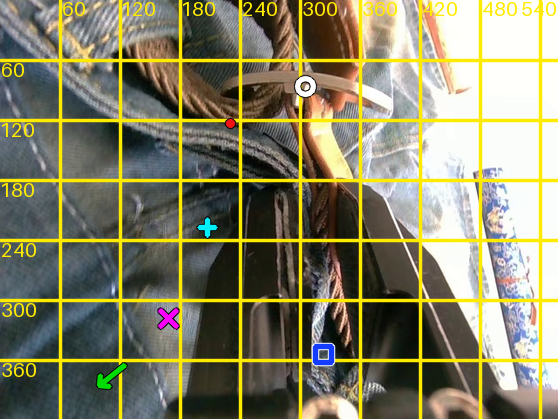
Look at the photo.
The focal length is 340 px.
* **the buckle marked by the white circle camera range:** 8.5 centimeters
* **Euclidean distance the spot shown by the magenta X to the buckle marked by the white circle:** 6.8 centimeters
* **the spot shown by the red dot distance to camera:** 8.4 centimeters
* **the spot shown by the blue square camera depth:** 9.6 centimeters
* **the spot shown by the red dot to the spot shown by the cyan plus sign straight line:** 3.4 centimeters
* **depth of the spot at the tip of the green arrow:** 7.4 centimeters
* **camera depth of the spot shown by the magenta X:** 8.7 centimeters
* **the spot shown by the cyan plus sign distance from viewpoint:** 10.3 centimeters
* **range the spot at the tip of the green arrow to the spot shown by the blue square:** 5.7 centimeters
